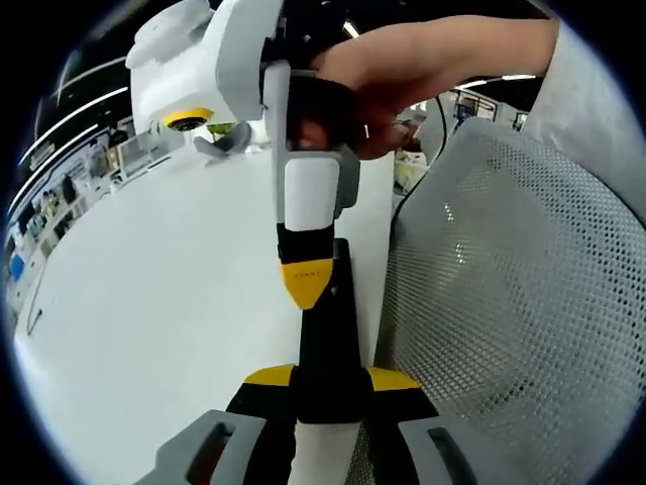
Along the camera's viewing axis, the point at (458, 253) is 13.5 cm out.
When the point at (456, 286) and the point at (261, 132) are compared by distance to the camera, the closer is the point at (456, 286).
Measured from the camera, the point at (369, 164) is 40.2 cm away.
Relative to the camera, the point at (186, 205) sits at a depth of 28.6 cm.
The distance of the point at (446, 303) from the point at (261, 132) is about 63.0 cm.
